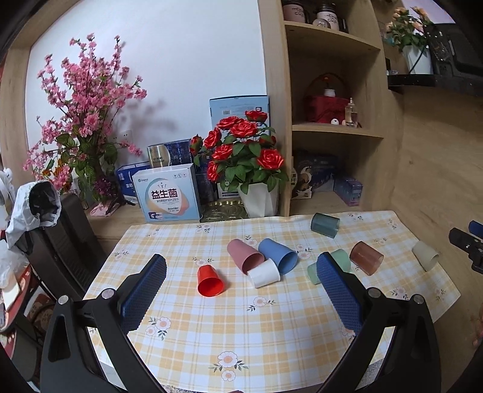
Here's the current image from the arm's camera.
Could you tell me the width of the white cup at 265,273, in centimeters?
Around 7.2 centimeters
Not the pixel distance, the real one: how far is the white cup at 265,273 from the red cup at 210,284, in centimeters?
Around 14.9 centimeters
